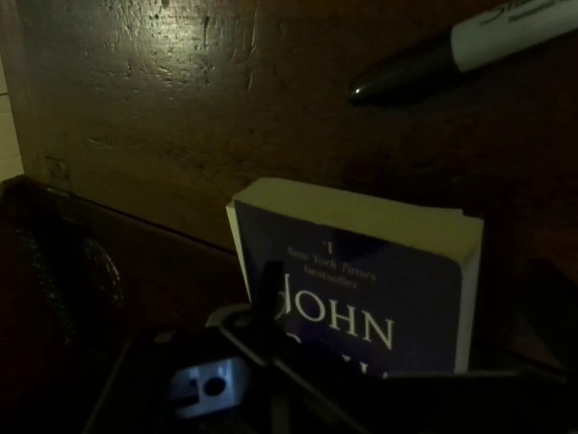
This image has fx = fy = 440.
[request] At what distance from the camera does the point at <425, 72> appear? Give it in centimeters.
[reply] 16.8 cm
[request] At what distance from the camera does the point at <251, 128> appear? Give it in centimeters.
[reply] 26.0 cm
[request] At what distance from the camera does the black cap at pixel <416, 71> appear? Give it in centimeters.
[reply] 17.0 cm
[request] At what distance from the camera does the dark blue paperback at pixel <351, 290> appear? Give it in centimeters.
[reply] 17.7 cm
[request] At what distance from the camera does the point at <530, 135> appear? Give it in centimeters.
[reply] 16.2 cm
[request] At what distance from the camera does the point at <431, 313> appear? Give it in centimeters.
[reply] 15.6 cm
